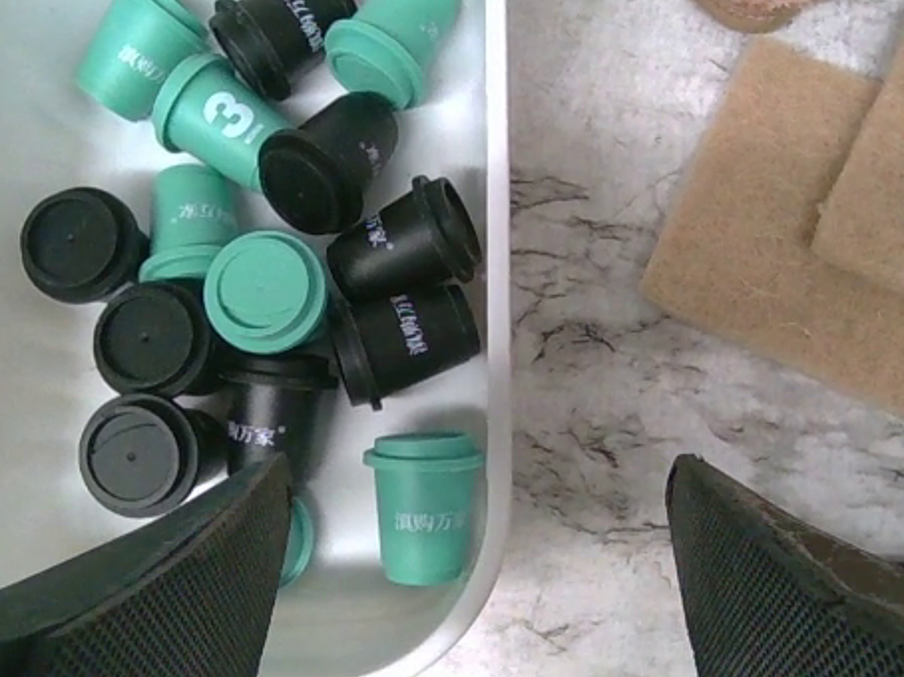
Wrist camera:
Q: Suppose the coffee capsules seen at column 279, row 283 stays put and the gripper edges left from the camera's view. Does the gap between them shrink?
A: yes
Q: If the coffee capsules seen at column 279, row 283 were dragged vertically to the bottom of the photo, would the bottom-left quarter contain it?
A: yes
